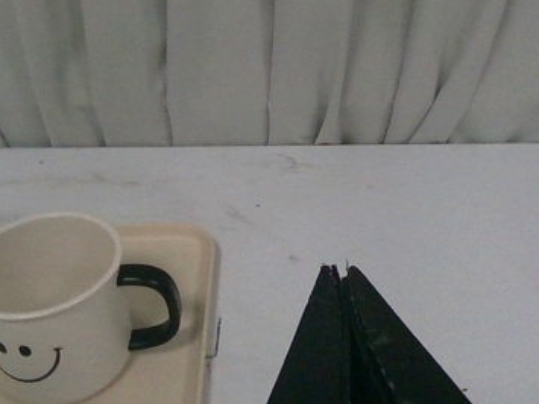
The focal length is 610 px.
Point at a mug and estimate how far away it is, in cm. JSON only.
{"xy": [38, 283], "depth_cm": 41.1}
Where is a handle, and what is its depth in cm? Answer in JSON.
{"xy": [132, 275], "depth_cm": 35.9}
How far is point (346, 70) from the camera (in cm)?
57.4
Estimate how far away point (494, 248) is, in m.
0.500
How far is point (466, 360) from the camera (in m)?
0.405
